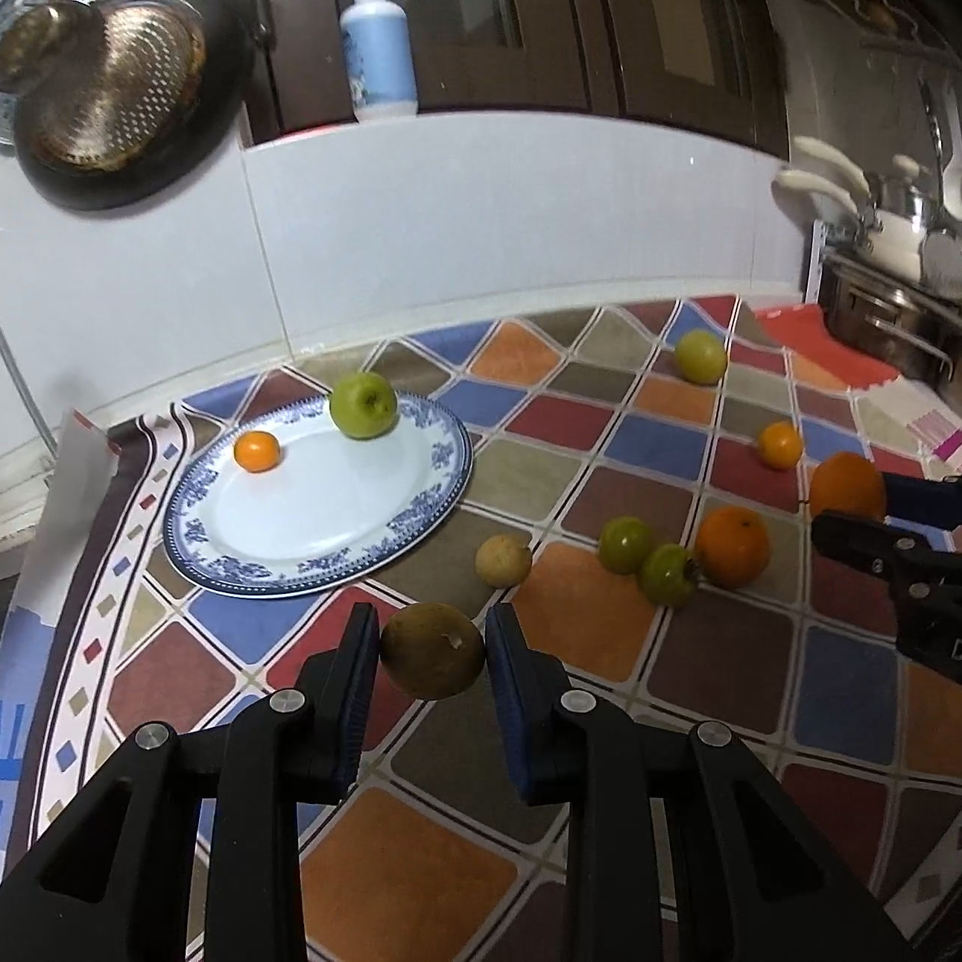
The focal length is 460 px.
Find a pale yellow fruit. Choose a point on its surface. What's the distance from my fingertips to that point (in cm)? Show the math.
Where the fingertips would meet: at (430, 618), depth ≈ 13.1 cm
Pale yellow fruit: at (503, 559), depth ≈ 21.0 cm
Forward = object depth − fingertip depth = 21.0 − 13.1 = 7.9 cm
Right of the fingertips ≈ 3.4 cm
Down from the fingertips ≈ -0.7 cm
Total distance = √(forward² + right² + down²) = √(7.9² + 3.4² + (-0.7)²) = 8.6 cm
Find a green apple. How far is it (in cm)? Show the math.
Location: (364, 405)
Edges: (355, 372), (372, 439)
Apparent span = √((372 − 355)² + (439 − 372)²) = 69 px
Physical span ≈ 5.1 cm
Distance from the camera = focal length × physical span ÷ apparent span = 460 × 5.1 ÷ 69 = 34.0 cm
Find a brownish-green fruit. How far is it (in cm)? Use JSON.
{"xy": [432, 652], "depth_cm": 10.5}
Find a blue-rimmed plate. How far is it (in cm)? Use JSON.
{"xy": [437, 484], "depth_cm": 27.4}
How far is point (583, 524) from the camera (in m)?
0.248
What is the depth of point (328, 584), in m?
0.222
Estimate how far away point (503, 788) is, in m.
0.147
